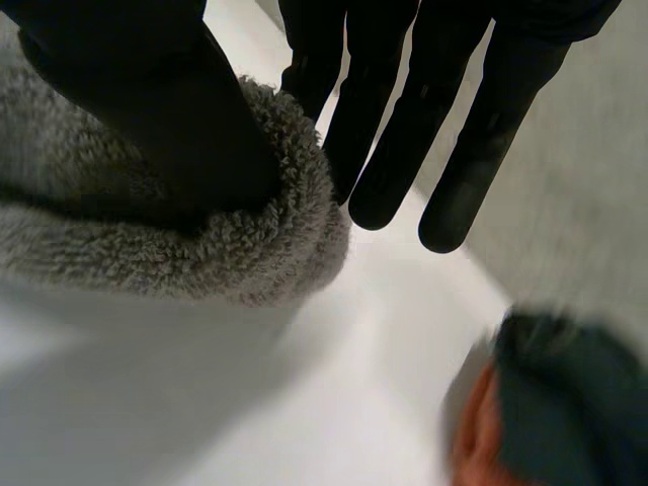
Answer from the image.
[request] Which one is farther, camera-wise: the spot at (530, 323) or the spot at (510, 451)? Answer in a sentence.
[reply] Of the pair the spot at (530, 323) and the spot at (510, 451), the one farther out is the spot at (530, 323).
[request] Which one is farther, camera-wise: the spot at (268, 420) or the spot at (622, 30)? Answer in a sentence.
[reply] Of the pair the spot at (268, 420) and the spot at (622, 30), the one farther out is the spot at (622, 30).
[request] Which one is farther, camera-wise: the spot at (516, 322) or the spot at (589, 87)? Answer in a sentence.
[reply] Of the pair the spot at (516, 322) and the spot at (589, 87), the one farther out is the spot at (589, 87).
